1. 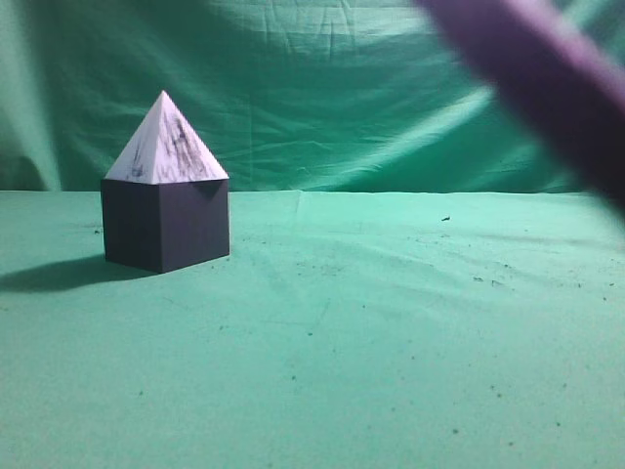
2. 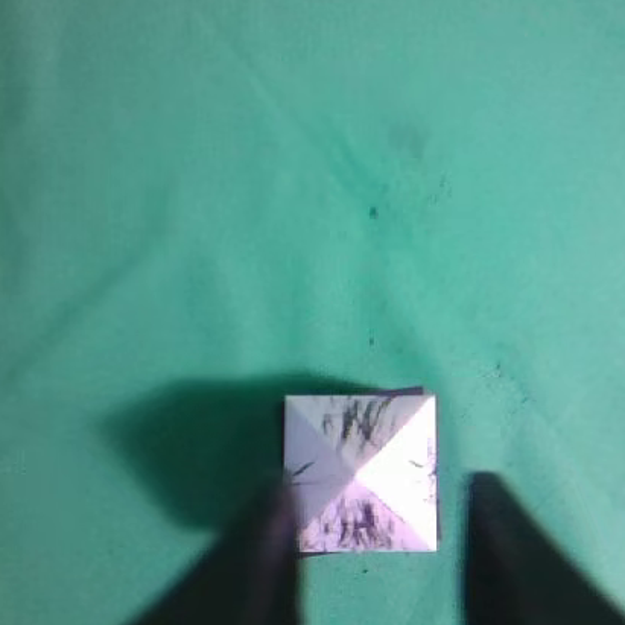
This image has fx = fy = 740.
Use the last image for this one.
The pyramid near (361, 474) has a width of 2.3 inches.
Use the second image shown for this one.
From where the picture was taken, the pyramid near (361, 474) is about 11.5 inches away.
